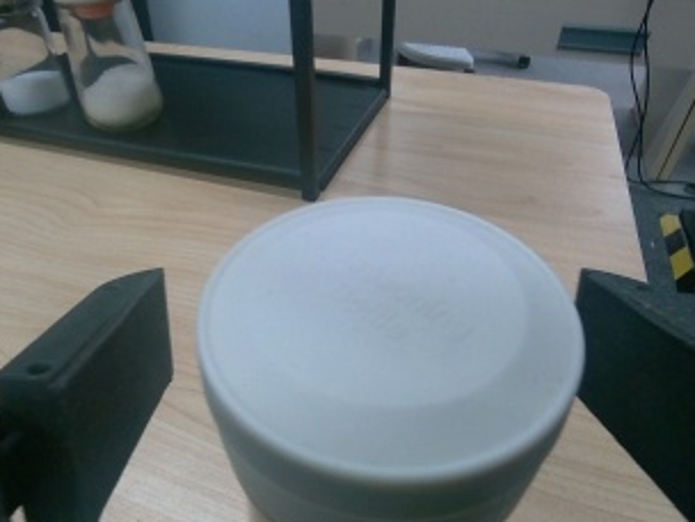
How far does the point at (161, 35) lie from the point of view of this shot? Approximately 1876 mm
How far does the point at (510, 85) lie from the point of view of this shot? Approximately 575 mm
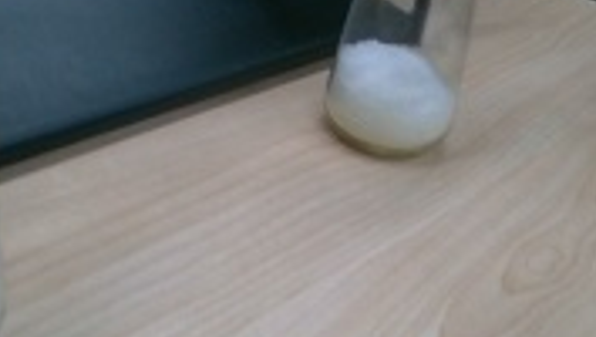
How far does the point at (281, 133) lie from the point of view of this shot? Approximately 382 mm
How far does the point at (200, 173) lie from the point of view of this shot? Approximately 338 mm
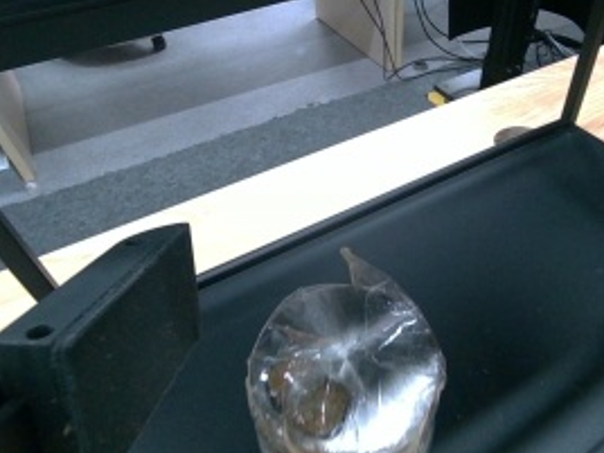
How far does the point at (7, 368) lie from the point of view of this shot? Approximately 63 mm
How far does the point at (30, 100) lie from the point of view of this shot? Approximately 1838 mm
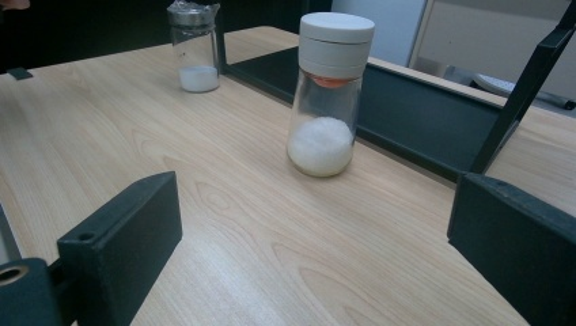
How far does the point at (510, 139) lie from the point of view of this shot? Approximately 384 mm
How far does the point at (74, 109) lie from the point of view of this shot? Approximately 380 mm
